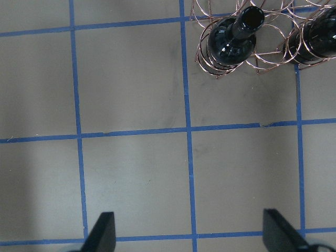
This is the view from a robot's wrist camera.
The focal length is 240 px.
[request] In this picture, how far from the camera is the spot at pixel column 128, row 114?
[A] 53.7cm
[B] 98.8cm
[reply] [A]
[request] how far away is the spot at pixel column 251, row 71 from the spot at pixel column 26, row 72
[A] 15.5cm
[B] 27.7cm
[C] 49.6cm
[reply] [C]
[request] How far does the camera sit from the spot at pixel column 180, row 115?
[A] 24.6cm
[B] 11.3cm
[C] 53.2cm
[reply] [C]
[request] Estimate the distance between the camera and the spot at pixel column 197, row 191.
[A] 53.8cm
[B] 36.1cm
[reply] [A]
